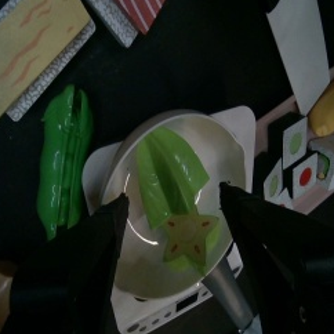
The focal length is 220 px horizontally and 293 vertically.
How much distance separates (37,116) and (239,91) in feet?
0.58

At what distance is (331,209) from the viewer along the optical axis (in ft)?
1.10

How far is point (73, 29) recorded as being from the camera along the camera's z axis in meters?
0.12

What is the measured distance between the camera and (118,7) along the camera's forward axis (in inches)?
5.44

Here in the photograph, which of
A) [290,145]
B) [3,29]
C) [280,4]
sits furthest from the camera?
[290,145]

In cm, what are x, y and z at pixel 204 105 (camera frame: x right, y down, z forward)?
(3.6, -4.4, 20.4)

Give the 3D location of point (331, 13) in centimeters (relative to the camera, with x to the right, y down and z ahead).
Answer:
(17.0, -11.9, 21.8)

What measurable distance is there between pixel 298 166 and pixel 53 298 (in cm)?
26.1

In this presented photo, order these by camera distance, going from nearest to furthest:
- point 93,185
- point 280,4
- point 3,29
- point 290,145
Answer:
point 3,29 < point 93,185 < point 280,4 < point 290,145

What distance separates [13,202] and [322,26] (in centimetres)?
30.9

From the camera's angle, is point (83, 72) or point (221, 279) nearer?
point (83, 72)

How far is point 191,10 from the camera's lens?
6.79 inches

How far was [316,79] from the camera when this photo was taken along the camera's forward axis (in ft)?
0.76

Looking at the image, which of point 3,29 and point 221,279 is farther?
point 221,279

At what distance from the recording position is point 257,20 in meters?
0.19

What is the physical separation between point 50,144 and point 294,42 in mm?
229

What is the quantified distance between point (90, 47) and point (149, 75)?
47 millimetres

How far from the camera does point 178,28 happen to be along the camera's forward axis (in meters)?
0.17

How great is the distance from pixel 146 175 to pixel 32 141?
92mm

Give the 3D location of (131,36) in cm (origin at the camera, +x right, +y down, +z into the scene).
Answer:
(-2.4, -6.7, 14.7)

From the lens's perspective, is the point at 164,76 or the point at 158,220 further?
the point at 164,76

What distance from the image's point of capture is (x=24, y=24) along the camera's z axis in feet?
0.39

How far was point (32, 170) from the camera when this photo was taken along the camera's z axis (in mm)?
170
